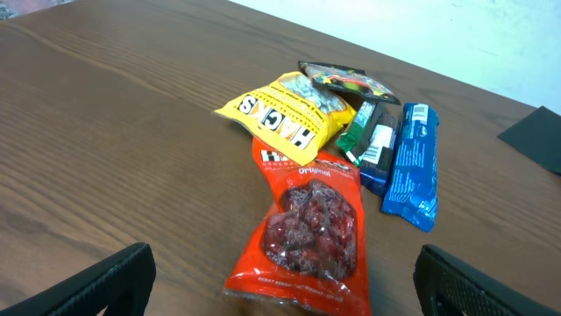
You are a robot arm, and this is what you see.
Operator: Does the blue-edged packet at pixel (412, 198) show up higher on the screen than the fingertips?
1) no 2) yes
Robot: 2)
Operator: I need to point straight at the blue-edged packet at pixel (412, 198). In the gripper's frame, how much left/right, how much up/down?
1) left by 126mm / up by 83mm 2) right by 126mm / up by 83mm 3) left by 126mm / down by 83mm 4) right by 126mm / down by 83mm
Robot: 4)
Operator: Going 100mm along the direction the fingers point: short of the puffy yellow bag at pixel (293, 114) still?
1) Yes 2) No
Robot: 1)
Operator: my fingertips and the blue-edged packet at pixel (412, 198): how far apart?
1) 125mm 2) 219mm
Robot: 2)
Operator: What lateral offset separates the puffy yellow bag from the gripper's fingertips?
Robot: right by 11mm
